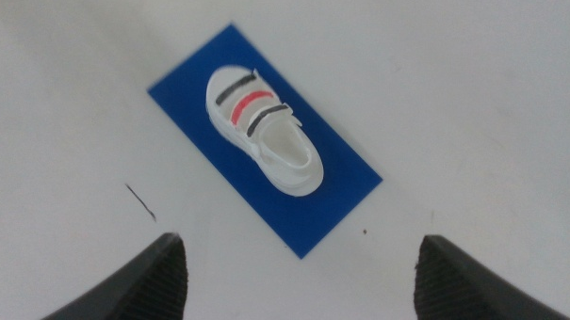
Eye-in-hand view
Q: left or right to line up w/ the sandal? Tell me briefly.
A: Hmm, left.
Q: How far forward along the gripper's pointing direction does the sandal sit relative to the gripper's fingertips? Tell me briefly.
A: About 0.216 m.
